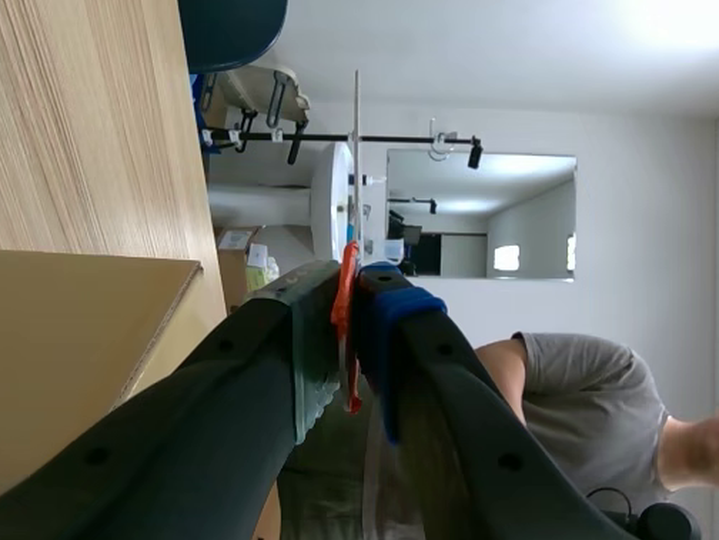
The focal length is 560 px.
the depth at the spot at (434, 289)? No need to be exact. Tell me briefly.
Maybe 2.5 m.
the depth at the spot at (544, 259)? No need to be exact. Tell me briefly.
Maybe 2.6 m.
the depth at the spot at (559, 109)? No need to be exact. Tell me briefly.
Maybe 2.4 m.
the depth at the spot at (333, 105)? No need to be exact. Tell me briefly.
Maybe 2.5 m.
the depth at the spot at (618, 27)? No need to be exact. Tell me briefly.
Maybe 1.7 m.
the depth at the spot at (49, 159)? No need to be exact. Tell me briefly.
Maybe 0.3 m.
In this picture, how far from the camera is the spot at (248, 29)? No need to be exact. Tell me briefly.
Depth: 0.5 m.
